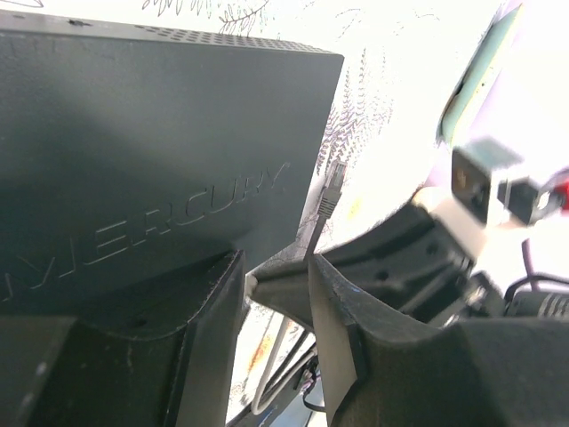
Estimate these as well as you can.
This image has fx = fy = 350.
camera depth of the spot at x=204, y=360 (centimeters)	7
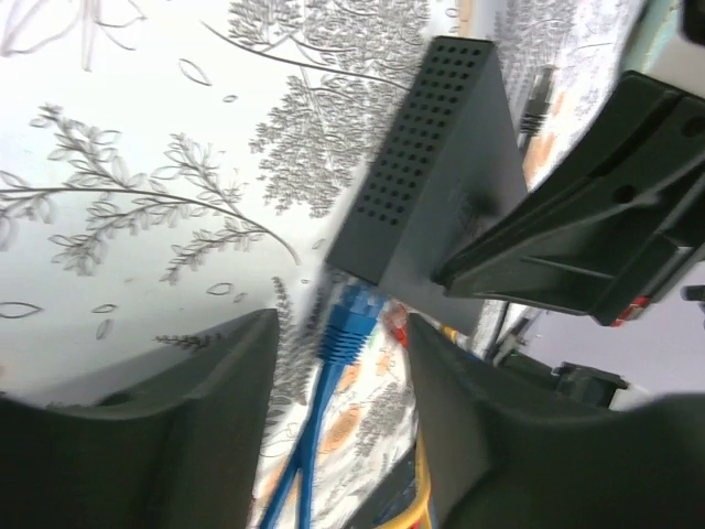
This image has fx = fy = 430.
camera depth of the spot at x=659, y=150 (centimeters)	17
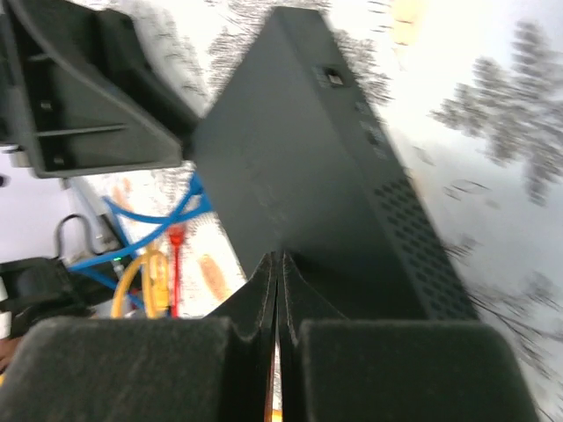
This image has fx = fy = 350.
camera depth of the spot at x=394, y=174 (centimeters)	12
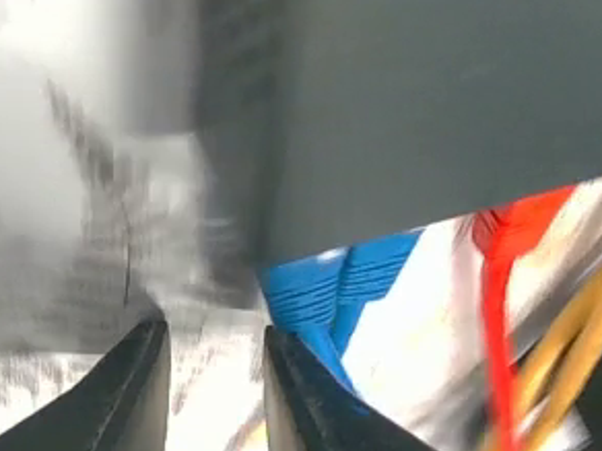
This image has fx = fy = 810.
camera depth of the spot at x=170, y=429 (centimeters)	18
